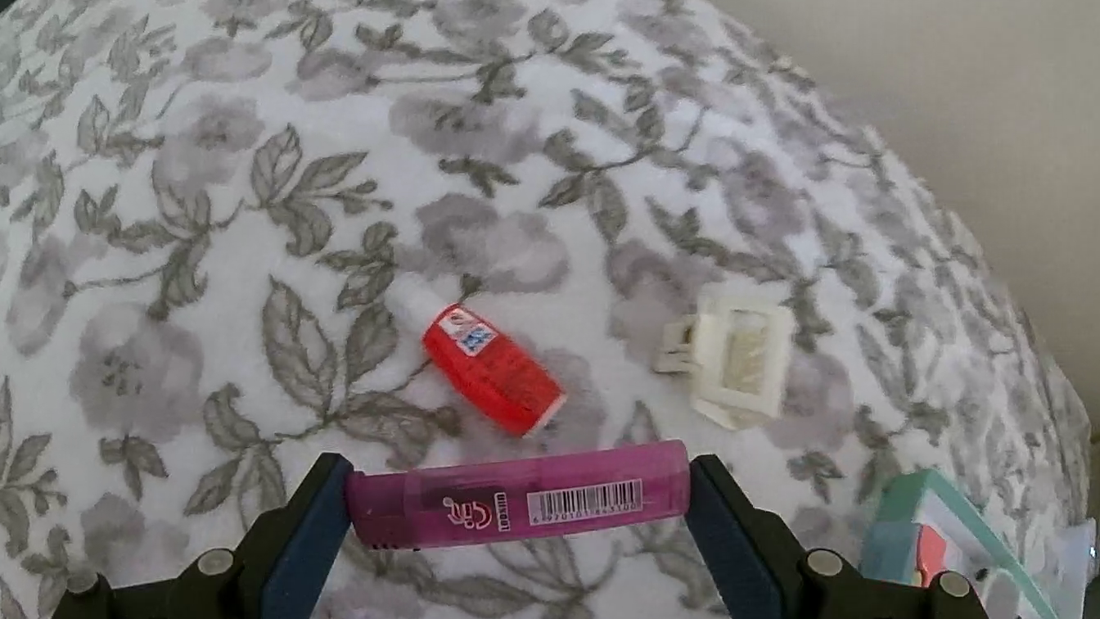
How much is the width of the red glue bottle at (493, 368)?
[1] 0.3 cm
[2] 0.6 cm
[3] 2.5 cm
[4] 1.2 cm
3
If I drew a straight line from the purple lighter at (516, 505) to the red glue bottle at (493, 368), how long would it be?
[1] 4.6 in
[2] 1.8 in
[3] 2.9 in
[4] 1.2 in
3
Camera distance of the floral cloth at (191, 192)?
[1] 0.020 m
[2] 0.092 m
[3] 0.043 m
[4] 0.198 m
4
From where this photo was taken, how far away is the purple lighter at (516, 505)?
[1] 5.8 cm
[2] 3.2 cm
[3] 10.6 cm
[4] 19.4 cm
3
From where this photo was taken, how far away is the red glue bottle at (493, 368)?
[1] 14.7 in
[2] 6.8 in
2
